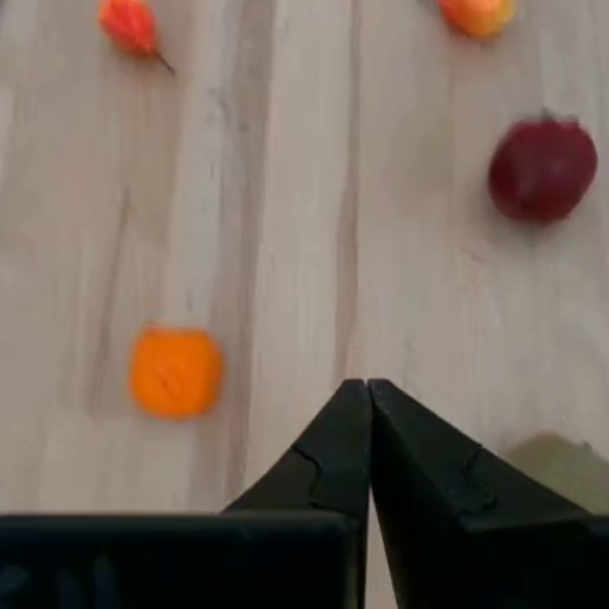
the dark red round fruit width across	4.2 centimeters.
